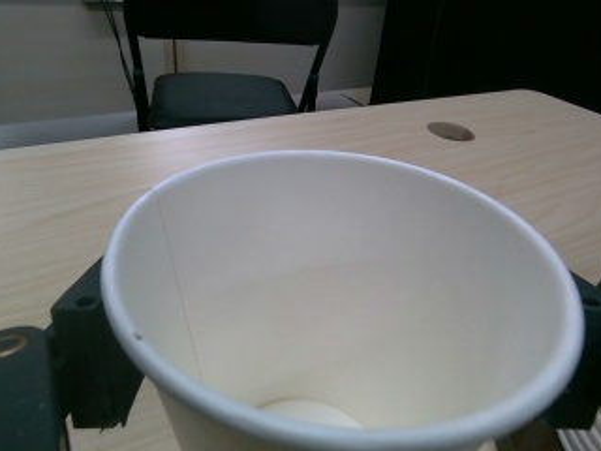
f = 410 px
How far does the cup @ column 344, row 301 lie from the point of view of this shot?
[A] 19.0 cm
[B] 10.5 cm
[B] 10.5 cm
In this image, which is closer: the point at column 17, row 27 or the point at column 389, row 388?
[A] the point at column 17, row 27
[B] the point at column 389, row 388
[B] the point at column 389, row 388
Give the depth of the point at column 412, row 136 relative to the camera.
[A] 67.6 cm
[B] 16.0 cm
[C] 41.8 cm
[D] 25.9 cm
[C] 41.8 cm
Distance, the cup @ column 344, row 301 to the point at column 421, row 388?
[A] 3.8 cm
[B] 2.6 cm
[B] 2.6 cm
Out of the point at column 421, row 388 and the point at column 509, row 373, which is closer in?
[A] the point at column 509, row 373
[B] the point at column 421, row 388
[A] the point at column 509, row 373
